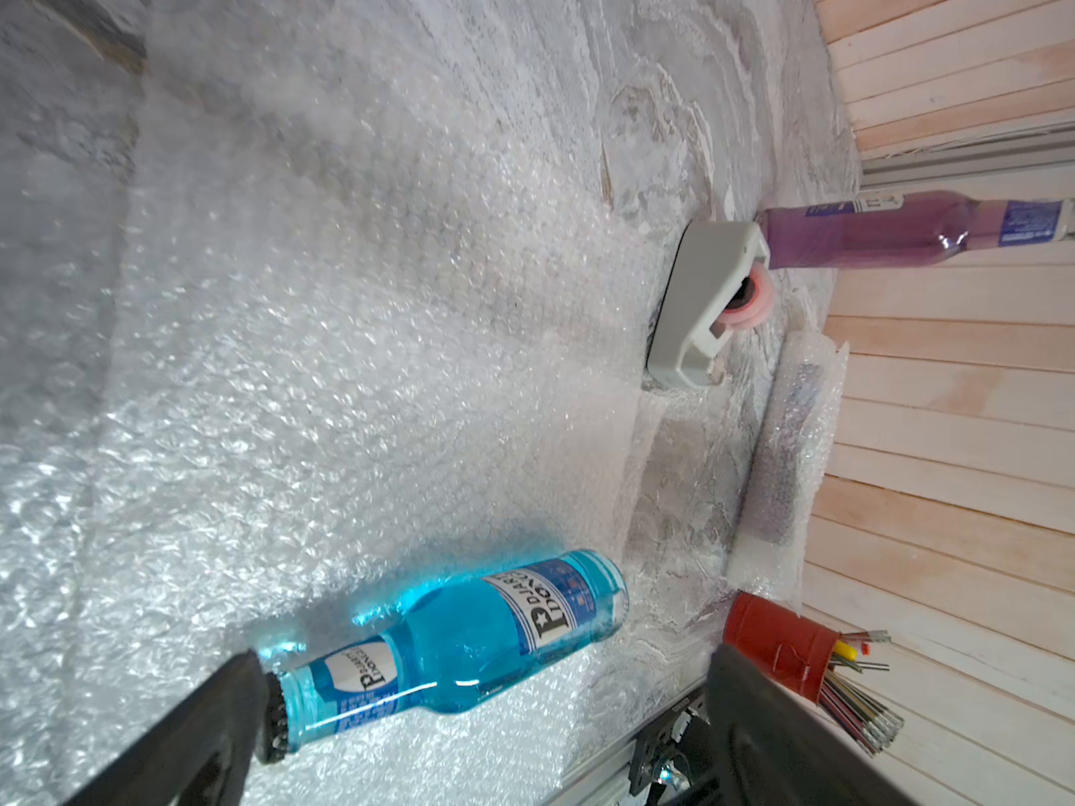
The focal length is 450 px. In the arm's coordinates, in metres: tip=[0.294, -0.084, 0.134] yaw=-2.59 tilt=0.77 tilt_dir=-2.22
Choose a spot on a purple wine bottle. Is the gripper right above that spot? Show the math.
Purple wine bottle: at (908, 230)
Going straight down, the gripper lands at: (285, 497)
Offset right in the image ≈ 0.432 m
Offset up in the image ≈ 0.122 m
Image right, in the arm's axes = (cos(yaw), sin(yaw)) = (cos(-2.59), sin(-2.59)) = (-0.852, -0.524)
Image up, in the arm's axes = (-sin(yaw), cos(yaw)) = (0.524, -0.852)
Move = offset right * image right + offset up * image up = 0.432 * (-0.852, -0.524) + 0.122 * (0.524, -0.852) = (-0.304, -0.330) m
Target = tip + move = (0.294, -0.084) + (-0.304, -0.330) = (-0.010, -0.414) m
Distance to move = sqrt((-0.304)^2 + (-0.330)^2) = 0.449 m
Lined up (within 0.02 m)? 0.449 >= 0.02, so no
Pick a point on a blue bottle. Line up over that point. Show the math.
Blue bottle: at (491, 628)
Going straight down, the gripper lands at: (285, 497)
Offset right in the image ≈ 0.073 m
Offset up in the image ≈ -0.070 m
Image right, in the arm's axes = (cos(yaw), sin(yaw)) = (cos(-2.59), sin(-2.59)) = (-0.852, -0.524)
Image up, in the arm's axes = (-sin(yaw), cos(yaw)) = (0.524, -0.852)
Move = offset right * image right + offset up * image up = 0.073 * (-0.852, -0.524) + (-0.070) * (0.524, -0.852) = (-0.099, 0.021) m
Target = tip + move = (0.294, -0.084) + (-0.099, 0.021) = (0.195, -0.063) m
Distance to move = sqrt((-0.099)^2 + 0.021^2) = 0.101 m
Already lined up (within 0.02 m)? 0.101 >= 0.02, so no
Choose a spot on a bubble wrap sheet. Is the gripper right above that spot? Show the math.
Bubble wrap sheet: at (259, 258)
Going straight down, the gripper lands at: (285, 497)
Offset right in the image ≈ -0.002 m
Offset up in the image ≈ 0.085 m
Image right, in the arm's axes = (cos(yaw), sin(yaw)) = (cos(-2.59), sin(-2.59)) = (-0.852, -0.524)
Image up, in the arm's axes = (-sin(yaw), cos(yaw)) = (0.524, -0.852)
Move = offset right * image right + offset up * image up = -0.002 * (-0.852, -0.524) + 0.085 * (0.524, -0.852) = (0.046, -0.071) m
Target = tip + move = (0.294, -0.084) + (0.046, -0.071) = (0.340, -0.155) m
Distance to move = sqrt(0.046^2 + (-0.071)^2) = 0.085 m
Lined up (within 0.02 m)? 0.085 >= 0.02, so no
